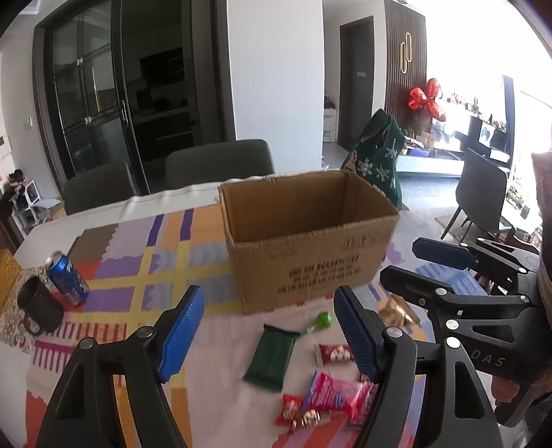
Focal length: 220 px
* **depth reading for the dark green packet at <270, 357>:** 25.2 centimetres
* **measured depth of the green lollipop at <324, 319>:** 28.7 centimetres
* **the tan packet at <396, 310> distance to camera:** 26.9 centimetres
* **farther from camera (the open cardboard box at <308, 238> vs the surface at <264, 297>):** The surface at <264, 297>
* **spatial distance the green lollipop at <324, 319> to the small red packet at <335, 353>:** 5.4 centimetres
